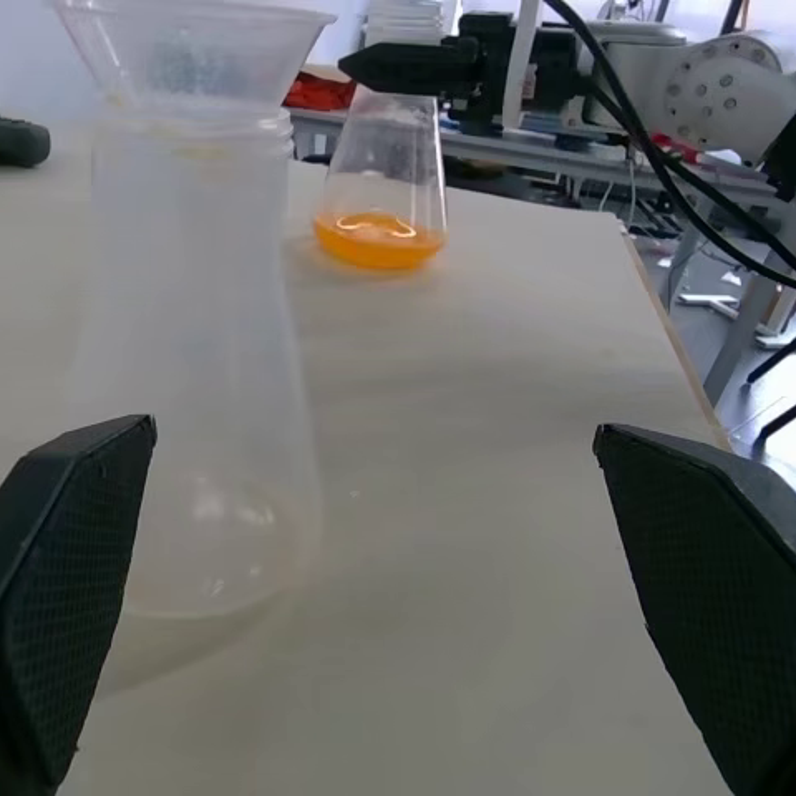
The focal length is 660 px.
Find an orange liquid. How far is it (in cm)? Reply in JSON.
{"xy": [375, 241], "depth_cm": 45.6}
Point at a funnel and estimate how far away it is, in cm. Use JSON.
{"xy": [176, 57], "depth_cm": 12.3}
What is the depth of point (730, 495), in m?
0.070
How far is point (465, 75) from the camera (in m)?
0.353
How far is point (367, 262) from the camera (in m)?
0.462
